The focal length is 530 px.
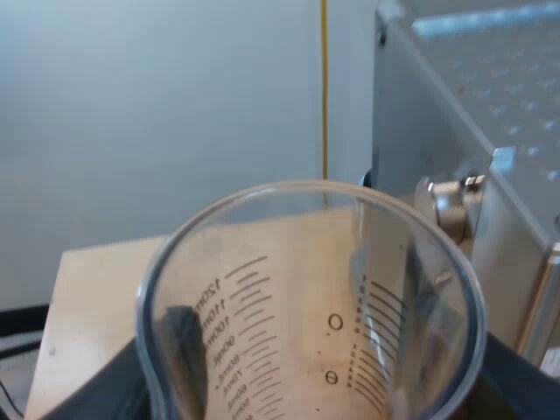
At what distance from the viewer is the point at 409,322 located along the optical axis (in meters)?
0.11

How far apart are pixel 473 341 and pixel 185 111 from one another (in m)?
1.06

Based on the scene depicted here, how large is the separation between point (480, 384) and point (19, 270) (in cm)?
141.2

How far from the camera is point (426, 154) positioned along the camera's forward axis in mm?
320

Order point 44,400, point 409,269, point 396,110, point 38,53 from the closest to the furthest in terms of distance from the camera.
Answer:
point 409,269 → point 396,110 → point 44,400 → point 38,53

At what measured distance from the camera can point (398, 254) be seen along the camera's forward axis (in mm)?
103

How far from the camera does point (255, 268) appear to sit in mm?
111

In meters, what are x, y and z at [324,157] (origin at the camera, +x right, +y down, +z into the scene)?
(0.084, -0.149, 1.204)

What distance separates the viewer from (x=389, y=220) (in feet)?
0.33

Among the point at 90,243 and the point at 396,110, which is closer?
the point at 396,110

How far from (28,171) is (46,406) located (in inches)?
29.12

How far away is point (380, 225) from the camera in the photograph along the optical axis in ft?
0.33

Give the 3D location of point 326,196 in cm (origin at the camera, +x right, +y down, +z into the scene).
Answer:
(0.8, -0.5, 10.3)

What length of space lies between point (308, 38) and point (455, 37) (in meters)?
0.74

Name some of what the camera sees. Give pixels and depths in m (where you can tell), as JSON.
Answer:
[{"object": "clear measuring glass", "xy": [315, 289]}, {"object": "tan table", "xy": [96, 297], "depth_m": 0.647}]

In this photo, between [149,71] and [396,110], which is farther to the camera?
[149,71]

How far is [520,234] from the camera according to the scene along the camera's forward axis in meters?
0.22

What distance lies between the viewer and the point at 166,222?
49.69 inches
